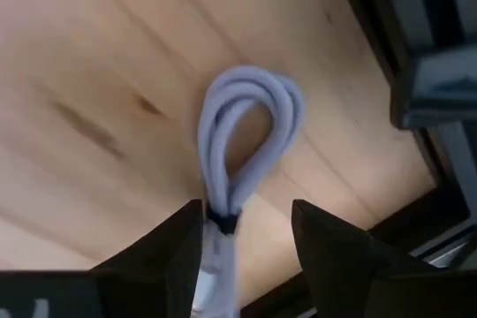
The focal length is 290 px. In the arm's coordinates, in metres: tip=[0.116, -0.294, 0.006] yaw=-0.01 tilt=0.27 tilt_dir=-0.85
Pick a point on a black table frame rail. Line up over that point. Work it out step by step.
Black table frame rail: at (451, 79)
Spot straight below the gripper: (249, 201)
Offset right in the image ≈ 0.042 m
Offset up in the image ≈ 0.053 m
Image right, in the arm's axes = (cos(yaw), sin(yaw)) = (cos(-0.01), sin(-0.01)) = (1.000, -0.010)
Image up, in the arm's axes = (-sin(yaw), cos(yaw)) = (0.010, 1.000)
Move = offset right × image right + offset up × image up = 0.042 × (1.000, -0.010) + 0.053 × (0.010, 1.000) = (0.043, 0.053) m
Goal = tip + move = (0.116, -0.294) + (0.043, 0.053) = (0.159, -0.241) m
Length of the move = √(0.043² + 0.053²) = 0.068 m
Lined up before the move (within 0.02 m)? 0.068 ≥ 0.02, so no
